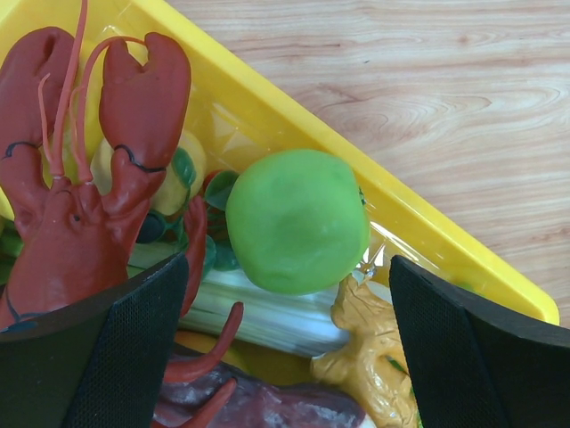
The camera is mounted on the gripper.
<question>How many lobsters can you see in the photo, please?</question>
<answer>One lobster</answer>
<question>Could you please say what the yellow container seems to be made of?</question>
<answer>Shiny plastic</answer>
<question>please estimate depth for the spot at pixel 268,312</question>
<answer>Approximately 21.3 cm</answer>
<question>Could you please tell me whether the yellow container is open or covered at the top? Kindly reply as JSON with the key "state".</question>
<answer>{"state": "open"}</answer>
